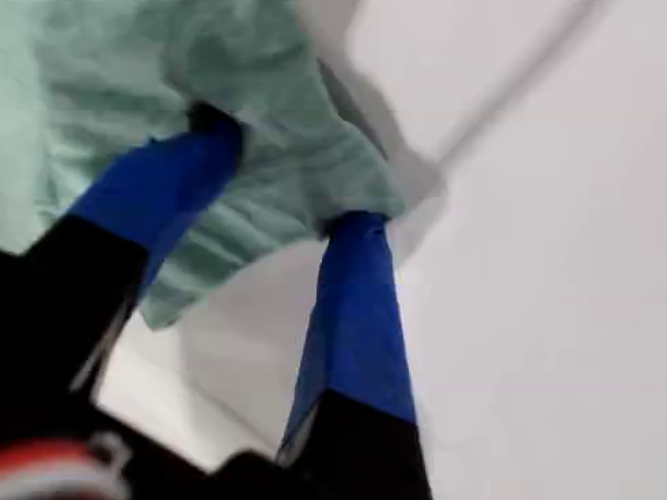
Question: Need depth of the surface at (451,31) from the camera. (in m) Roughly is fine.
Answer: 0.17m

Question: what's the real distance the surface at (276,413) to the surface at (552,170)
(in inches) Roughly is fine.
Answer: 6in

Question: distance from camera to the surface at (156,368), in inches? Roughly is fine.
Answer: 10in

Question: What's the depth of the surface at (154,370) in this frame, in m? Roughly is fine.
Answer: 0.26m

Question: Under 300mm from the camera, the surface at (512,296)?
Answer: yes

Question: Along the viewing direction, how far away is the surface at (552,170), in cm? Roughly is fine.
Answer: 18cm

